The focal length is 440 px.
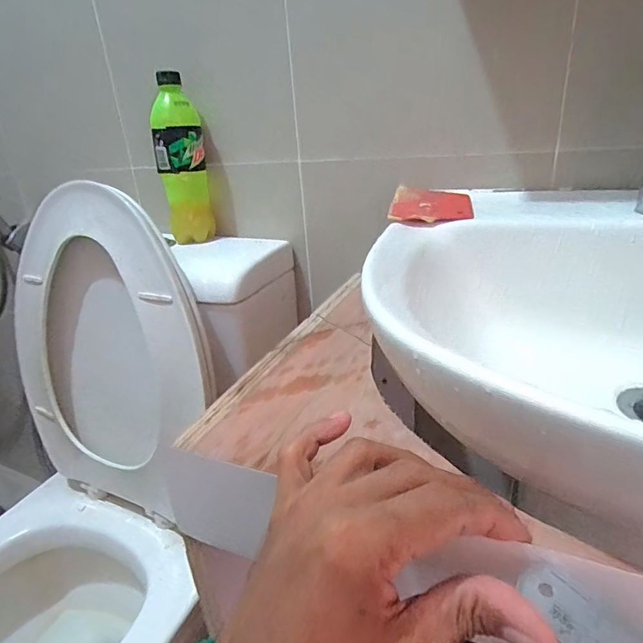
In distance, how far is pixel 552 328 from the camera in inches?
16.31

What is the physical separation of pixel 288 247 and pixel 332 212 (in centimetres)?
7.5

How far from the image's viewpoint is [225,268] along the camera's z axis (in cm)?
56.4

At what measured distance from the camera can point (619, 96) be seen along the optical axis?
1.425ft

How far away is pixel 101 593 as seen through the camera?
0.75 m

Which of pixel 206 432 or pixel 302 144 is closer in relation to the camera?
pixel 206 432

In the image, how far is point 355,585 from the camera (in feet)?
0.54

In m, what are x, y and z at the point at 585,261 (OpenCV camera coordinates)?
(0.233, -0.053, 0.392)

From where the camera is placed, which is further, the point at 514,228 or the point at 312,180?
the point at 312,180

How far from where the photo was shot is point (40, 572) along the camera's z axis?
0.69 m

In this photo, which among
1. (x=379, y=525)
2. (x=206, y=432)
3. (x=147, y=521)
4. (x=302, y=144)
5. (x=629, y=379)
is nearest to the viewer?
(x=379, y=525)

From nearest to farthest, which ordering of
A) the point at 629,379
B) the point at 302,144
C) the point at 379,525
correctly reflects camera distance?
the point at 379,525
the point at 629,379
the point at 302,144

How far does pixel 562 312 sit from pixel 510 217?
10.1 centimetres

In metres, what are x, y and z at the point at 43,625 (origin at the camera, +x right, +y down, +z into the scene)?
(-0.434, 0.476, 0.693)

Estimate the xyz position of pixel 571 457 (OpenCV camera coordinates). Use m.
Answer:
(0.126, 0.068, 0.223)

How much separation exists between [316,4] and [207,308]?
0.35 meters

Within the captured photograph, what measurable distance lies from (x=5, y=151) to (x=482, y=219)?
0.82 meters

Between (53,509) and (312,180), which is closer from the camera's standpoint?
(312,180)

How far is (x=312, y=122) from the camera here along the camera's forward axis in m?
0.54

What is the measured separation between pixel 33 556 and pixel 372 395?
0.67 m

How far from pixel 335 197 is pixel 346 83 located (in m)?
0.13

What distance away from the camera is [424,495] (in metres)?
0.19

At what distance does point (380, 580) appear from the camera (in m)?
0.17
